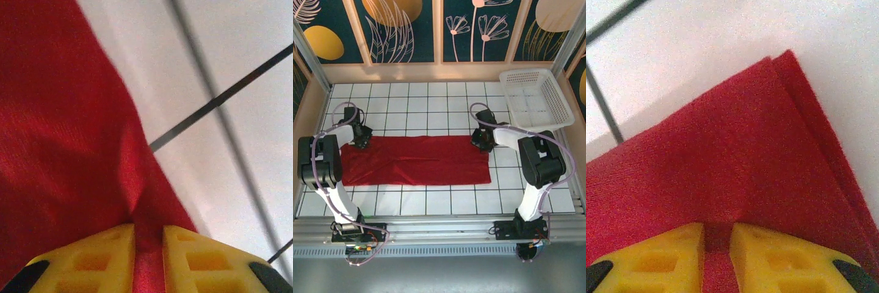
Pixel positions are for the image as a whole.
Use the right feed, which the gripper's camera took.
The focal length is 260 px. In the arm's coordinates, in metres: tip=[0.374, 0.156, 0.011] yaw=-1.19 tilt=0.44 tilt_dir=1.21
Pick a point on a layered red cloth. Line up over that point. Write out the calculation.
Layered red cloth: pixel (724, 163)
Spot straight below the gripper: (722, 234)
Gap right in the picture: about 0.003 m
Gap up in the picture: about 0.029 m
Picture right, in the arm's axes = (cos(yaw), sin(yaw)) = (cos(-1.19), sin(-1.19)) = (0.372, -0.928)
Picture up, in the arm's axes = (-sin(yaw), cos(yaw)) = (0.928, 0.372)
Move = gap right * picture right + gap up * picture up = 0.003 * (0.372, -0.928) + 0.029 * (0.928, 0.372) = (0.028, 0.008) m
New position = tip + move = (0.374, 0.156) + (0.028, 0.008) = (0.402, 0.164) m
Length of the move = sqrt(0.028^2 + 0.008^2) = 0.029 m
Lined up before moving (within 0.02 m)? 0.029 >= 0.02, so no
